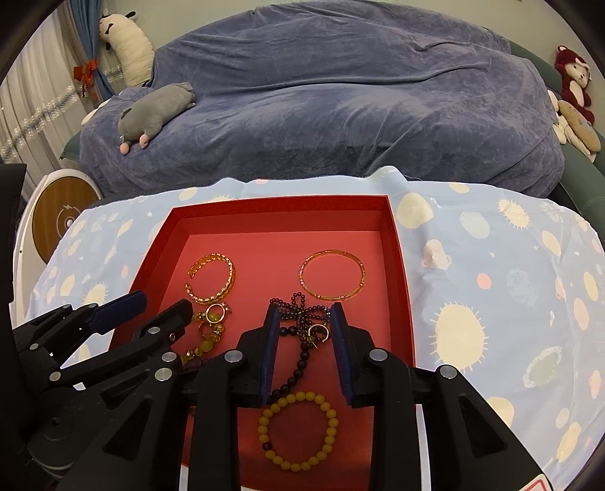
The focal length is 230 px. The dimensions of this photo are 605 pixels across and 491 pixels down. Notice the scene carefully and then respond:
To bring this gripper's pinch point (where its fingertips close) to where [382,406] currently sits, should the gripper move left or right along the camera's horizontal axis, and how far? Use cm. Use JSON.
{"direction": "right", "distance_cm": 2.2}

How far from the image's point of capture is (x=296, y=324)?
0.626ft

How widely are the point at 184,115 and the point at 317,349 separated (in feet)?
3.627

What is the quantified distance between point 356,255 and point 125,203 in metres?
0.457

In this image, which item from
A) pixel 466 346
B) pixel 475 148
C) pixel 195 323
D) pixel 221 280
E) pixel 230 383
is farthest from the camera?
pixel 475 148

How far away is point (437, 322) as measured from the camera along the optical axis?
0.543 feet

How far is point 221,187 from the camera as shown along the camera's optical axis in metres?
0.325

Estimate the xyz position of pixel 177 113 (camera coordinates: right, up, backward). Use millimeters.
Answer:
(-588, 654, -825)

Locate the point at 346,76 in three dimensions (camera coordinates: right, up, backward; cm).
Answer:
(18.4, 76.2, -78.1)

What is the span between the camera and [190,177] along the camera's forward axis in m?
0.778

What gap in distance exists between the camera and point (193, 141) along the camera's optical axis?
0.702m

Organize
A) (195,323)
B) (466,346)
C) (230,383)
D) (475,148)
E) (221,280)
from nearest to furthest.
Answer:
1. (230,383)
2. (466,346)
3. (195,323)
4. (221,280)
5. (475,148)

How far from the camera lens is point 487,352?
0.148 metres

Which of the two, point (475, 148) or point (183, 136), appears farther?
point (183, 136)

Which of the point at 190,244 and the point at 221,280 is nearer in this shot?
the point at 221,280

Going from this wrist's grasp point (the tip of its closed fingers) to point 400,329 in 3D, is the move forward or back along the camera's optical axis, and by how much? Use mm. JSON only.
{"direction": "forward", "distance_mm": 22}

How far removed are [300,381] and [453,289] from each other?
16.0cm

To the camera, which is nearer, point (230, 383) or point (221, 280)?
point (230, 383)

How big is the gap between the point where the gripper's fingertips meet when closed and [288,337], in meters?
0.070

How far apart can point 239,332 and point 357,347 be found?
0.137 metres

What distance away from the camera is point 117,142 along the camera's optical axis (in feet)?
2.391

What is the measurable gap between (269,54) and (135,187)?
0.854 metres

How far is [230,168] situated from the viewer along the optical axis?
2.439ft

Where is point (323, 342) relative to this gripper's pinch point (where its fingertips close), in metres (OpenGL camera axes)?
(0.015, -0.035, -0.052)

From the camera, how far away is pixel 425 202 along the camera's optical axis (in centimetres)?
23.6

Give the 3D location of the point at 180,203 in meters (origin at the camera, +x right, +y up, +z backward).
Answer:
(-0.197, 0.081, -0.331)
